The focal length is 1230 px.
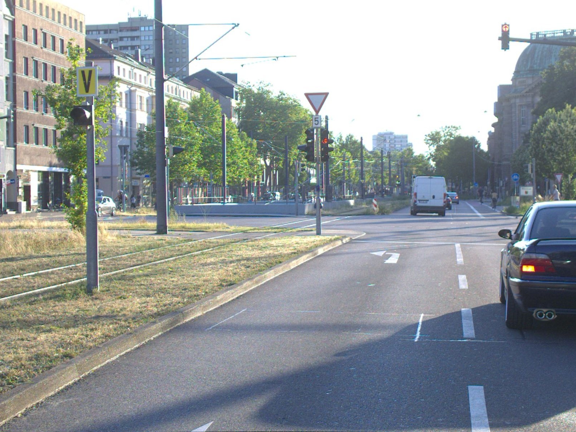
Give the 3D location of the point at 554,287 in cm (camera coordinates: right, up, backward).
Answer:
(260, -70, -1212)

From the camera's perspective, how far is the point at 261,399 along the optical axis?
8941 mm

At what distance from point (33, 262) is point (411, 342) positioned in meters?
14.8

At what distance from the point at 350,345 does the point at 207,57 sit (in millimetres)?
29808

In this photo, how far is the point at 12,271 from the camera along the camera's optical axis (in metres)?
22.6

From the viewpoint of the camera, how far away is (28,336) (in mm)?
11915

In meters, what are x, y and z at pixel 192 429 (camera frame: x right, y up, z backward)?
(-0.61, -1.36, -7.88)

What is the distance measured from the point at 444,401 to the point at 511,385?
1.02 metres

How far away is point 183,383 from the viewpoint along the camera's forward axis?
31.9ft

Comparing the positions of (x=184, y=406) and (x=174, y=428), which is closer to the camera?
(x=174, y=428)

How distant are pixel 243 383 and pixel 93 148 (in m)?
26.9

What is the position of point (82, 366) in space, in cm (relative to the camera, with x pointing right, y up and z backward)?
(-162, -118, -970)

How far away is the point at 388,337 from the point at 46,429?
558 cm

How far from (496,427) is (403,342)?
440cm

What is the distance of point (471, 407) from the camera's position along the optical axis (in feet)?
28.7

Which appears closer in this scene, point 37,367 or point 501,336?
point 37,367

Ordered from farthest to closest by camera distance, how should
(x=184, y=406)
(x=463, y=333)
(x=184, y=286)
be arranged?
(x=184, y=286) → (x=463, y=333) → (x=184, y=406)

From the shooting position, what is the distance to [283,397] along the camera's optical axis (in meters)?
9.09

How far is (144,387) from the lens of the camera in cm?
944

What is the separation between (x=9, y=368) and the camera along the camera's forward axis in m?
9.78

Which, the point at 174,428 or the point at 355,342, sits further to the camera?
the point at 355,342

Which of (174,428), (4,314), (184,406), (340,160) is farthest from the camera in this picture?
(340,160)

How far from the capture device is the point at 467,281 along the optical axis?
2019cm
